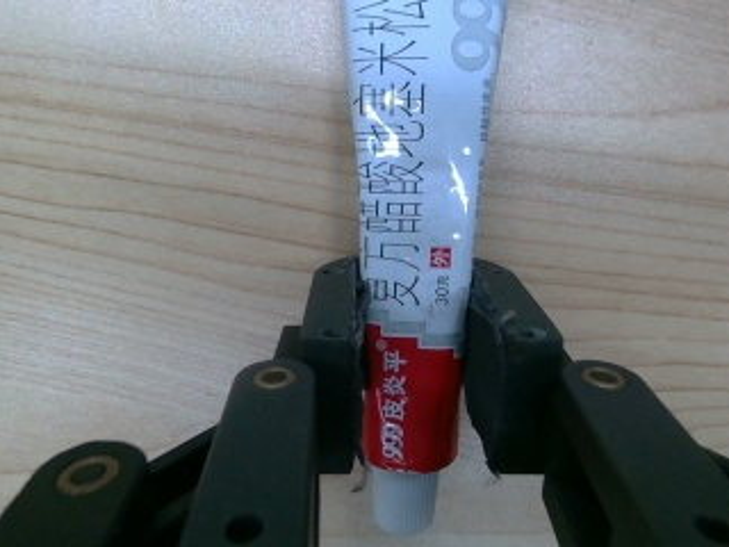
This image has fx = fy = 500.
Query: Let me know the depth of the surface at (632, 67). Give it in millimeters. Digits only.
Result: 95
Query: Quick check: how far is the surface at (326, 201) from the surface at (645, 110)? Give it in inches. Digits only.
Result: 2.6
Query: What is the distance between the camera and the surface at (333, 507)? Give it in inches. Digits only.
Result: 4.8
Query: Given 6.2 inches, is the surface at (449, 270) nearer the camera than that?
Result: Yep.
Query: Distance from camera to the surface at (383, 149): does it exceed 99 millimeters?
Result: Nope.
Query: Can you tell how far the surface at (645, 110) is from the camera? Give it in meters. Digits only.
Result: 0.097
